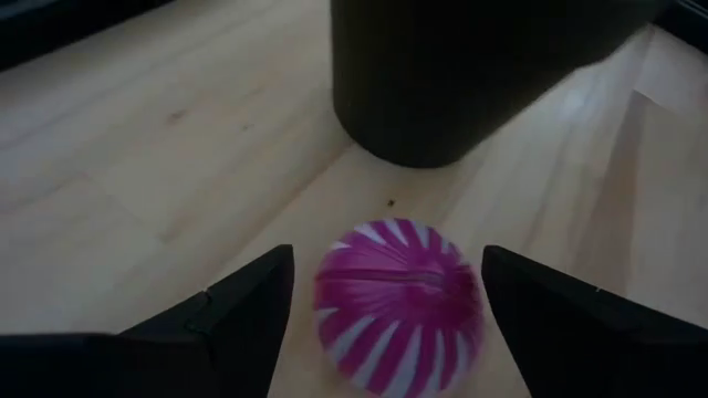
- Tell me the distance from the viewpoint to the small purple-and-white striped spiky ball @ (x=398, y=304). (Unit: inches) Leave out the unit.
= 3.8
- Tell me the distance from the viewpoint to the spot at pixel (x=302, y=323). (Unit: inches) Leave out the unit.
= 5.0
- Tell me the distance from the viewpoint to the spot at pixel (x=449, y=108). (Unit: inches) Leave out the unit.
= 5.2
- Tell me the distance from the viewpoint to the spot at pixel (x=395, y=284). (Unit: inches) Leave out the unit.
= 3.9
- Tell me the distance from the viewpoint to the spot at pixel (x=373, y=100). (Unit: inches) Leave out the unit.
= 5.6
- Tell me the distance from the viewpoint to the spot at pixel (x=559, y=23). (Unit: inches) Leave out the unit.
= 3.7
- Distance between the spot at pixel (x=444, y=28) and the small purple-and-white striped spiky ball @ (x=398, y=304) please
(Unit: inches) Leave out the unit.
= 3.0
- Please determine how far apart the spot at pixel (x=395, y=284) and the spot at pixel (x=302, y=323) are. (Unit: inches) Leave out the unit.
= 1.8
